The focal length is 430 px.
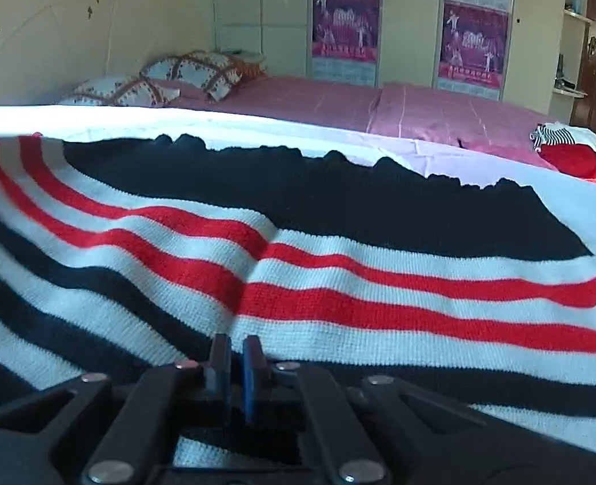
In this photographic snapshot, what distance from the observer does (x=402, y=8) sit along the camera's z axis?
218.5 cm

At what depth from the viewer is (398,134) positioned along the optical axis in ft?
3.851

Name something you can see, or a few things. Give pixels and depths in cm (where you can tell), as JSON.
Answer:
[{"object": "pink sheet", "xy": [364, 102]}, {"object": "cream headboard", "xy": [39, 34], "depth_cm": 110.3}]

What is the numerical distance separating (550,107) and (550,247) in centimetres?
296.6

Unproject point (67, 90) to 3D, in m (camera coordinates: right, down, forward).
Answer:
(-0.823, -0.566, 1.312)

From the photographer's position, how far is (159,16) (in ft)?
5.750

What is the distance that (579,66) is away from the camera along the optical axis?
2.401 metres

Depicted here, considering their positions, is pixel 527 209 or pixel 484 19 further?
pixel 484 19

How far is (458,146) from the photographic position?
3.751ft

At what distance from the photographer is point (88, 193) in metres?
0.232

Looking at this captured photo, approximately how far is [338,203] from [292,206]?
0.029 m

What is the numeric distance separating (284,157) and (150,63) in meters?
1.783

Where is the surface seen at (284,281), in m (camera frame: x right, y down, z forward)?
(-0.006, 0.017, 0.185)

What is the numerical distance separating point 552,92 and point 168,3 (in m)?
2.307

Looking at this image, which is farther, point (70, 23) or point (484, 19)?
point (484, 19)

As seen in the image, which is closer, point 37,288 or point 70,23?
point 37,288

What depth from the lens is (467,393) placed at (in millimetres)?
144

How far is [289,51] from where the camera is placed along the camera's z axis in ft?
8.097
